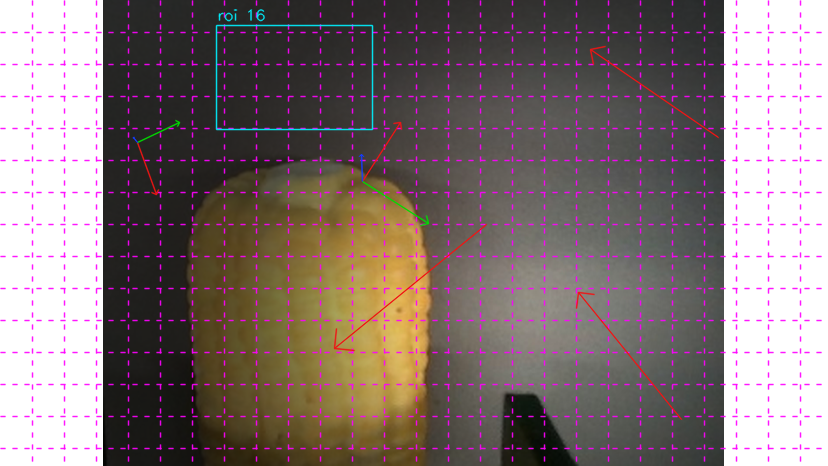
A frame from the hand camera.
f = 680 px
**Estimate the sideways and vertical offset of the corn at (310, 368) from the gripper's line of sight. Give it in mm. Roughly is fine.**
2 mm to the right and 25 mm up

